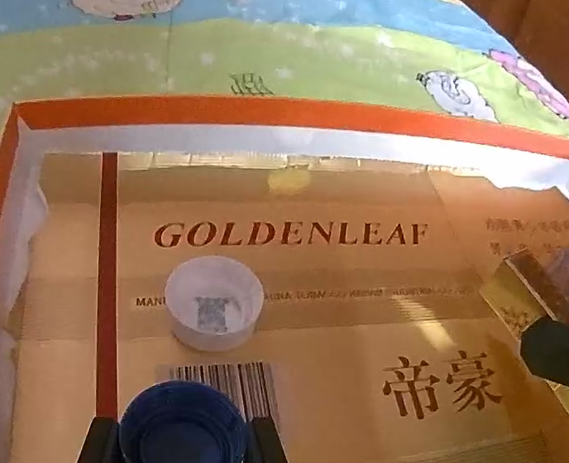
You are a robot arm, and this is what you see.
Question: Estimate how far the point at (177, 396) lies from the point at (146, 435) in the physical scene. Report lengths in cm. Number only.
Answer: 1.3

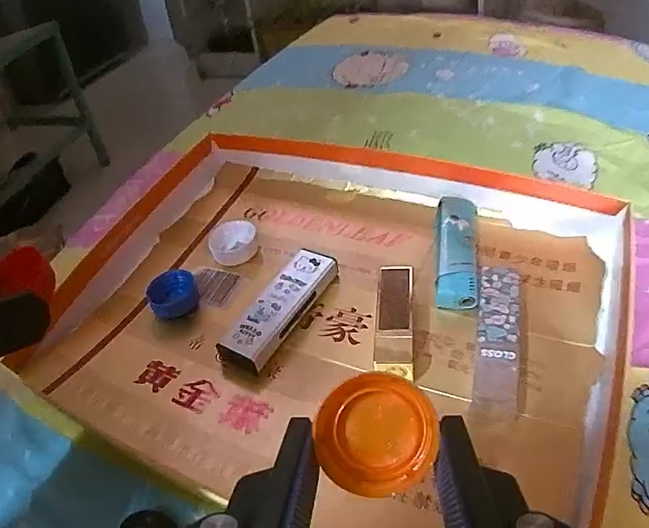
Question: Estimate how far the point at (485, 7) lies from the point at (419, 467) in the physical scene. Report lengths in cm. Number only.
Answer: 151.3

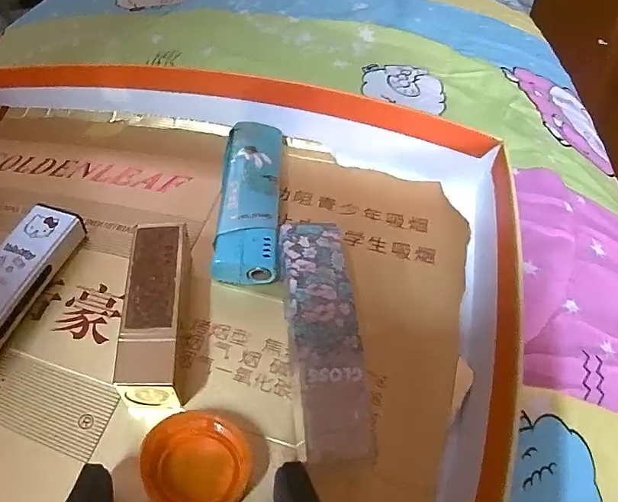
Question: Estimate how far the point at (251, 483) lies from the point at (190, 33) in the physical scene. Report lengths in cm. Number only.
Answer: 29.3

